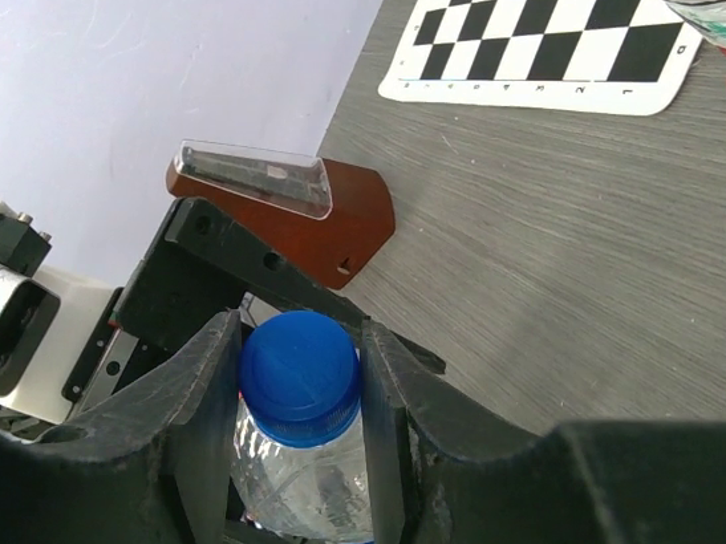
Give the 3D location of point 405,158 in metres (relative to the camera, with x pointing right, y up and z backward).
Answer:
(0.039, 0.109, -0.554)

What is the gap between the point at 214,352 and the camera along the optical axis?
0.113 m

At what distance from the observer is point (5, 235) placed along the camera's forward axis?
0.181 metres

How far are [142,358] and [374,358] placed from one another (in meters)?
0.146

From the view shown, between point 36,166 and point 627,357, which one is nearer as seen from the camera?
point 627,357

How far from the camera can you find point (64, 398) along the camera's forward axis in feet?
0.699

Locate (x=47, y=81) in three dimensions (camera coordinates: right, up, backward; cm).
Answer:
(-36.5, 22.0, -62.5)

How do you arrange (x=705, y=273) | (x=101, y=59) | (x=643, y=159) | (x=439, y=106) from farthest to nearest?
1. (x=101, y=59)
2. (x=439, y=106)
3. (x=643, y=159)
4. (x=705, y=273)

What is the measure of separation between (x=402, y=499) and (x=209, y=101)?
0.705m

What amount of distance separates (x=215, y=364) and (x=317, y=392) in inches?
1.17

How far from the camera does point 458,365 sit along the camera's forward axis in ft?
1.399

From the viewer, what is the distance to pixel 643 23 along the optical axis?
0.374 metres

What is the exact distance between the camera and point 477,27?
51.6 cm

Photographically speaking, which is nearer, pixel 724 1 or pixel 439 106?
pixel 724 1

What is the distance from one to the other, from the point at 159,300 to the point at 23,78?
54.7 centimetres

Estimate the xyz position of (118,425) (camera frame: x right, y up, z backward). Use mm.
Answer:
(-33, -21, -75)

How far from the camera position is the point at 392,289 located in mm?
518

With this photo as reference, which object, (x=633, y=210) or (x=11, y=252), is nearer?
(x=11, y=252)

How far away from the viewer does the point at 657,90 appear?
0.352m

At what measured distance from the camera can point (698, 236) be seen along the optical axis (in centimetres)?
31.2

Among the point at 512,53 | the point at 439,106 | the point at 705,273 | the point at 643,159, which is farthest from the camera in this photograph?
the point at 439,106

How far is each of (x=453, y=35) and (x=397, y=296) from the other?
25.2 centimetres

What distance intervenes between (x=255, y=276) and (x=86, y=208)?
562 mm
